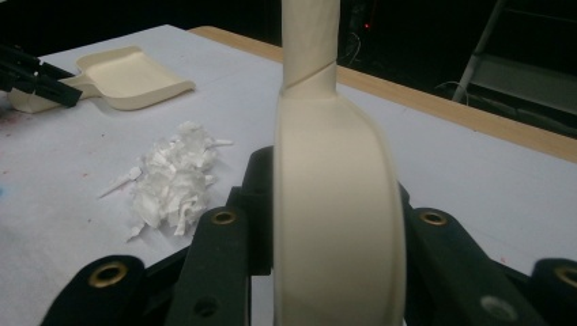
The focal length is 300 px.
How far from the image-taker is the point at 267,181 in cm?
8.9

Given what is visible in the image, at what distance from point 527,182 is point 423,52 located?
1.551 meters

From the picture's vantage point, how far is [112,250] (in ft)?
0.680

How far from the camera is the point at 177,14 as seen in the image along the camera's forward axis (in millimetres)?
1138

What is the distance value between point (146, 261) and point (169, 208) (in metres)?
0.039

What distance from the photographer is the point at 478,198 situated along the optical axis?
253 mm

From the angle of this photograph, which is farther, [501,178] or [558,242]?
[501,178]

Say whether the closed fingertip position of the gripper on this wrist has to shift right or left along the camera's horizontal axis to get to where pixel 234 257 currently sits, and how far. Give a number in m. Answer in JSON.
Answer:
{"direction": "left", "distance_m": 0.020}

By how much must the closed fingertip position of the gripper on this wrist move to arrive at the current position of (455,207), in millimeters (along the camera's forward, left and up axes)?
(133, -130, -30)

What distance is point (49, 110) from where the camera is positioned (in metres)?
0.345

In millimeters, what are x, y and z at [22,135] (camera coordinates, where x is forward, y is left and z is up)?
(308, 278, 29)

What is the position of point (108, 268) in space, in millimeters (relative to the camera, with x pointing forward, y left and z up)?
(60, 37, -22)

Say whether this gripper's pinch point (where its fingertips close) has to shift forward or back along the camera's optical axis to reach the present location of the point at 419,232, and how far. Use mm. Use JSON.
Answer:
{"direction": "back", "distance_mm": 45}

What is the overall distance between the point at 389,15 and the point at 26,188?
6.126 ft

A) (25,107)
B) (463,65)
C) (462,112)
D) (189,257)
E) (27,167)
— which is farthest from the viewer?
(463,65)

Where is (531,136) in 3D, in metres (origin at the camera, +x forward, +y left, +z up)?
(0.357, -0.296, 0.032)

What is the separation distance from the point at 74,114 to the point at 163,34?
0.950ft

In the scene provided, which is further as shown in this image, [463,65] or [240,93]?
[463,65]

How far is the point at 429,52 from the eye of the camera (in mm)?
1569

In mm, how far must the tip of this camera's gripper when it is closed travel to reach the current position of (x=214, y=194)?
157

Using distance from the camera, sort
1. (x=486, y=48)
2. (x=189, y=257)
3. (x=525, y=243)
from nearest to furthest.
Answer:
1. (x=189, y=257)
2. (x=525, y=243)
3. (x=486, y=48)

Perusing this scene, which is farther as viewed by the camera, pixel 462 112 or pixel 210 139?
pixel 462 112

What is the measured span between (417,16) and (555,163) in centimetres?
154.2

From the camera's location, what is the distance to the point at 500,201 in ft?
0.824

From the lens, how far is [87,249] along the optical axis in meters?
0.207

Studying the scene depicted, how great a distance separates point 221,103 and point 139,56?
0.701ft

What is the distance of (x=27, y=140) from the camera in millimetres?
301
